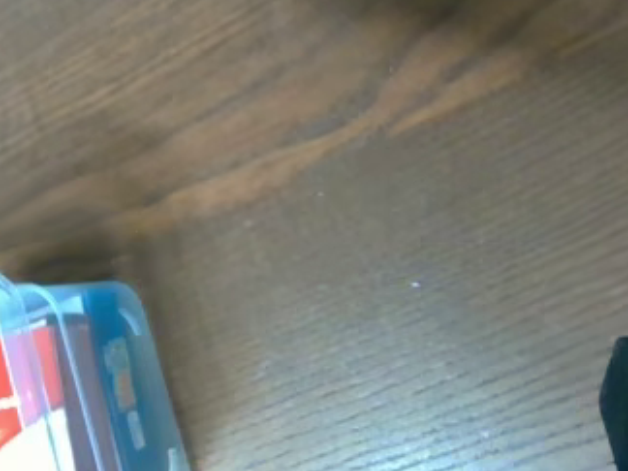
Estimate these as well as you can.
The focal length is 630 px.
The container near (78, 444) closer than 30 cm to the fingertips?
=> Yes
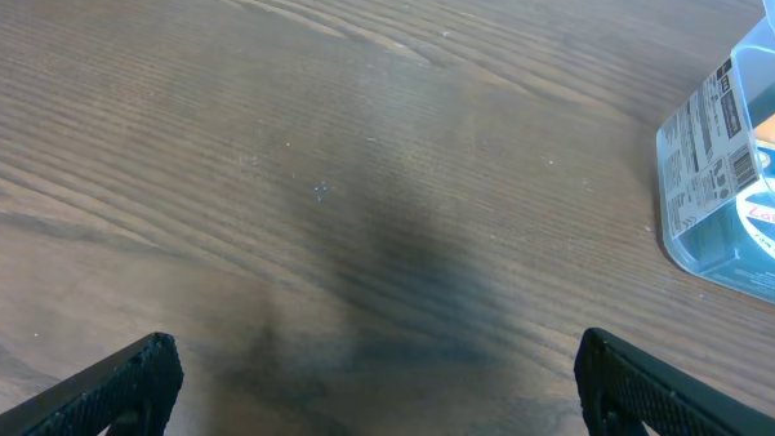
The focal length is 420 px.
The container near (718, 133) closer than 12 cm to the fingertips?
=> No
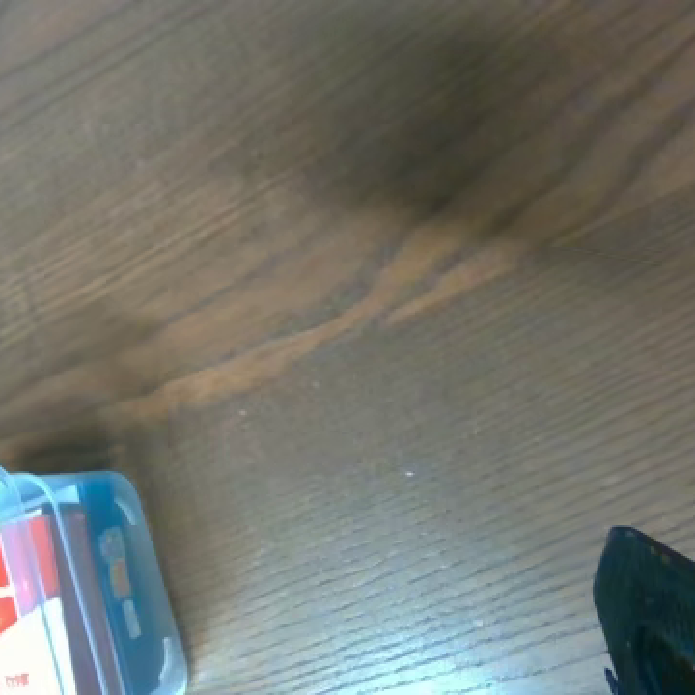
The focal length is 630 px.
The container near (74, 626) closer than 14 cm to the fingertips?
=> No
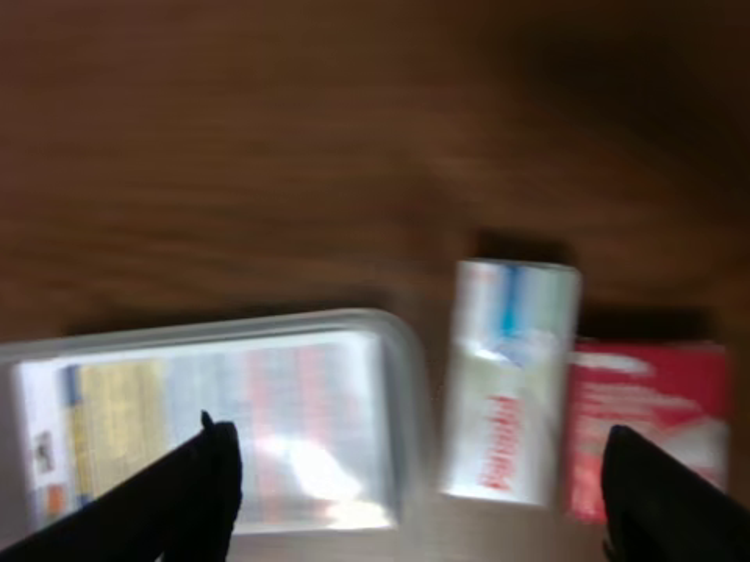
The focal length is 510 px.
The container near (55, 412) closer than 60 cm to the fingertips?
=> Yes
